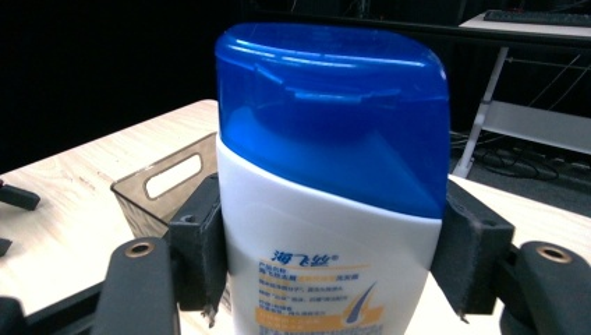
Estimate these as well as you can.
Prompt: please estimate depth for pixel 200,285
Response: ~0.072 m

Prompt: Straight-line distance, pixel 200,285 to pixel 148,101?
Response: ~1.116 m

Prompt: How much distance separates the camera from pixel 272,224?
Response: ~0.066 m

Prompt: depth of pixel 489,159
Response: ~1.649 m

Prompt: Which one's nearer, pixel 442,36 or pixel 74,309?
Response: pixel 74,309

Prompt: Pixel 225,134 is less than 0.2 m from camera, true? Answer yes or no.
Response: yes

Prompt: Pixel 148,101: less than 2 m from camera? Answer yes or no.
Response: yes

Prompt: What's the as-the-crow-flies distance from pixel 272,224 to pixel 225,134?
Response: ~0.023 m

